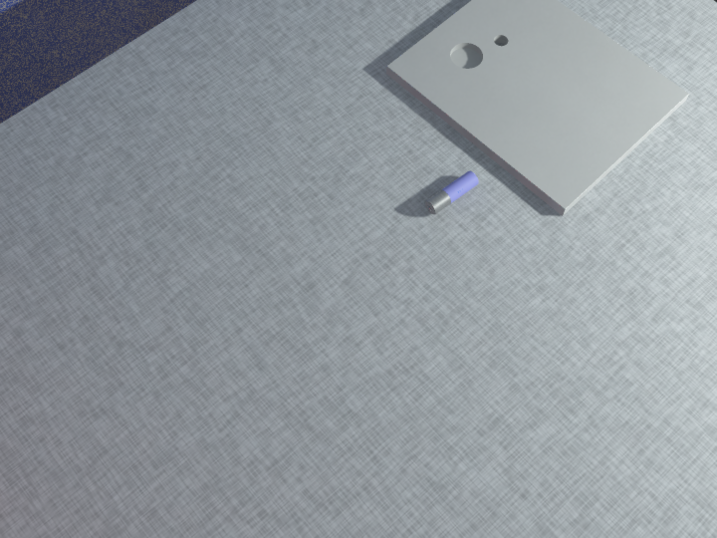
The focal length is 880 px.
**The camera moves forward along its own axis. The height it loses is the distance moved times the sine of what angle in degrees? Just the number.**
63

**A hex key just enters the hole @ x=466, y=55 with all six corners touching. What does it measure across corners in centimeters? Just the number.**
3.1

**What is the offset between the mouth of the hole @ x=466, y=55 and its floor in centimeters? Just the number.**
0.7

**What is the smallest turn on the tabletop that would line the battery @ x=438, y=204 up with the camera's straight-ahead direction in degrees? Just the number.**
52

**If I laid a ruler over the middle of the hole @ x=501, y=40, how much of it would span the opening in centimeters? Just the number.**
1.4

